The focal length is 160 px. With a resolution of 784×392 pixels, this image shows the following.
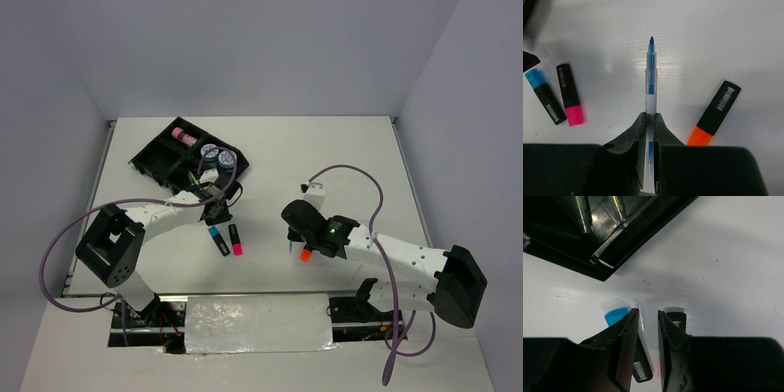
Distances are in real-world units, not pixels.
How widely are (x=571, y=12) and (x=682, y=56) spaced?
0.646ft

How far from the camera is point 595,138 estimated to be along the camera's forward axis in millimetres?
277

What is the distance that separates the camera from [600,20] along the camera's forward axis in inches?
9.81

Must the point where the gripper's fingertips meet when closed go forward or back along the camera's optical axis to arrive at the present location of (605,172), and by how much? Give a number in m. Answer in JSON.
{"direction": "back", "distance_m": 0.110}

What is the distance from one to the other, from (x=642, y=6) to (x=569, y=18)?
128 millimetres

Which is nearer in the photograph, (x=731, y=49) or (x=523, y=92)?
(x=731, y=49)

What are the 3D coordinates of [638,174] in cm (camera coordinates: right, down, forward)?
(-0.9, 3.6, 7.5)

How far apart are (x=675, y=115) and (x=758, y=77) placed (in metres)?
0.122

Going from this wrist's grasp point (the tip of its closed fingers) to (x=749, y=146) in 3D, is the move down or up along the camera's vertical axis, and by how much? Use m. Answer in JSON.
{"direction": "down", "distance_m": 0.049}

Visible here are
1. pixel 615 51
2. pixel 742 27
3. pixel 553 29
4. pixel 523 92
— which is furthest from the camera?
pixel 523 92

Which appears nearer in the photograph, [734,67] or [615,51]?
[734,67]

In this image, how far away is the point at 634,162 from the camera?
0.060 m

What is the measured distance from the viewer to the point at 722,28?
210mm

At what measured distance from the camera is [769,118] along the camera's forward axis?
0.687 feet

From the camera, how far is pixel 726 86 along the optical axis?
208 mm

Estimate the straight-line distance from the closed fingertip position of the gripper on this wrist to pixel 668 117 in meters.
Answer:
0.096

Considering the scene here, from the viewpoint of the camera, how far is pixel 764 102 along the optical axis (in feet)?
0.684

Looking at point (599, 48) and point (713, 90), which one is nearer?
point (713, 90)

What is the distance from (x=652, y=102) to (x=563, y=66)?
0.204 meters

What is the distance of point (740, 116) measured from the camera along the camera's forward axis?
21.8cm

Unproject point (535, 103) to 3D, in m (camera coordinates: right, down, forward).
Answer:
(-0.231, 0.013, 0.300)

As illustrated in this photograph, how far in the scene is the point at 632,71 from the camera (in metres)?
0.247

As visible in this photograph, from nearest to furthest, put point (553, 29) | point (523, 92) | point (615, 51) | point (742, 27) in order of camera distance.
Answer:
point (742, 27), point (615, 51), point (553, 29), point (523, 92)

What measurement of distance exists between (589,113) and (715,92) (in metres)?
0.205

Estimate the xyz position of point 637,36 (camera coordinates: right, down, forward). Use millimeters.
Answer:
(-29, -91, 238)

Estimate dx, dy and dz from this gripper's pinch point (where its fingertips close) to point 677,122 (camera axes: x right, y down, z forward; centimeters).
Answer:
(3.7, 2.0, 9.1)

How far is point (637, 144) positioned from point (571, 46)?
255mm
